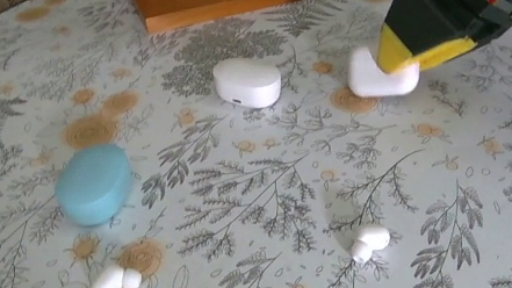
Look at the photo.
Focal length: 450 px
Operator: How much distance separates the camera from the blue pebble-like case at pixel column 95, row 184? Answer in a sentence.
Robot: The blue pebble-like case at pixel column 95, row 184 appears at a camera distance of 0.289 metres.
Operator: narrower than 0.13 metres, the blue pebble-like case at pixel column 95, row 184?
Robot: yes
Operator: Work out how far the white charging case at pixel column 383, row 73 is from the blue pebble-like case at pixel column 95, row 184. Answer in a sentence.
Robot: The distance from the white charging case at pixel column 383, row 73 to the blue pebble-like case at pixel column 95, row 184 is 0.235 metres.
